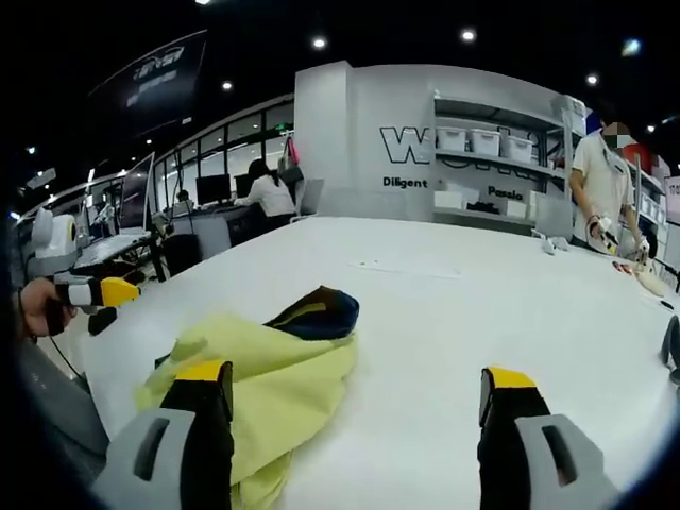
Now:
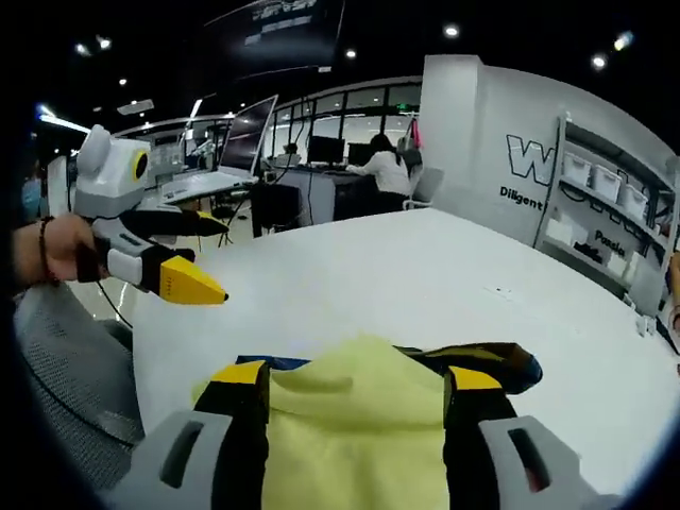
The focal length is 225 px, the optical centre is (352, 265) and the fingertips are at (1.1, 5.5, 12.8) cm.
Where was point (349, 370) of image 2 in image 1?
[202, 331]
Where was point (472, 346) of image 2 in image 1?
[302, 303]
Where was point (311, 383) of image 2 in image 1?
[185, 350]
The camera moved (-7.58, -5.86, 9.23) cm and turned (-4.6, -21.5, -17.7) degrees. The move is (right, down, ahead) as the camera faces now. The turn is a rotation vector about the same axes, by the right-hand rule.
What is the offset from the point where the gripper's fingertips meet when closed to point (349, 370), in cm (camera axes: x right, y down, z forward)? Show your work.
Match in image 1: (202, 331)
Lens distortion: large, but it mostly cancels out here
Without the rotation = (202, 331) rotated by (4.6, 21.5, 17.7) degrees = (296, 275)
Shift in y = 275 − 370 = -95 px
Pixels from centre = 275 − 265 = 10 px
Depth = (focal length × move down − pixels from centre × move ahead) / shift = (225 × (-5.86) − 10 × 9.23) / (-95) = (-1318.5 − 92.3) / (-95) = -1410.8 / (-95) = 14.9 cm
Right of the camera ≈ -0.2 cm
Down from the camera ≈ 7.5 cm
Offset = (right, down, depth) − fingertips = (-0.2, 7.5, 14.9) − (1.1, 5.5, 12.8) = (-1.3, 2.0, 2.1) cm
Would the fingertips close on that exact spot? no
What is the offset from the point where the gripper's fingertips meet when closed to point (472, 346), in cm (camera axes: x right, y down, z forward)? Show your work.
Match in image 1: (302, 303)
Lens distortion: too large to triangulate
Depth ≈ 18.5 cm
Right of the camera ≈ 11.6 cm
Down from the camera ≈ 7.9 cm
Offset = (right, down, depth) − fingertips = (11.6, 7.9, 18.5) − (1.1, 5.5, 12.8) = (10.5, 2.4, 5.7) cm
Would the fingertips close on that exact spot? no
